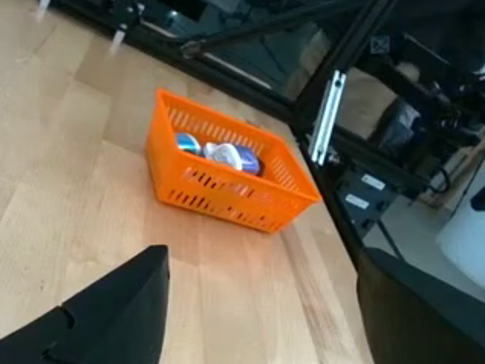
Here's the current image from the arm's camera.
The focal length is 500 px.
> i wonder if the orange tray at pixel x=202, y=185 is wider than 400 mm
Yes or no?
no
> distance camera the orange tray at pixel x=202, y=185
16.4 in
